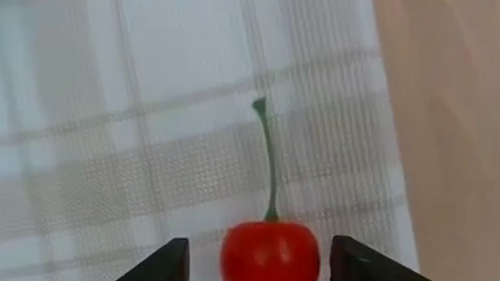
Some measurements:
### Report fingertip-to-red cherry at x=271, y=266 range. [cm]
Roughly 1.0 centimetres.

